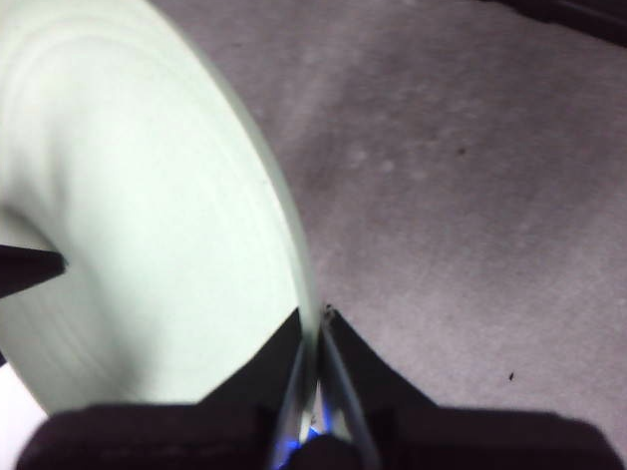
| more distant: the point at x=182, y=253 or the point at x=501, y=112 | point at x=501, y=112 |
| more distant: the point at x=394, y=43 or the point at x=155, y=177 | point at x=394, y=43 |
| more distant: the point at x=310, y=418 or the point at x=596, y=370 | point at x=596, y=370 |
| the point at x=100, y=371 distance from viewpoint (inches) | 8 |
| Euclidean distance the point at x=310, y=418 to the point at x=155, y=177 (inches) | 4 |
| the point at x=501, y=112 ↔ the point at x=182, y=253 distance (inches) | 10 |
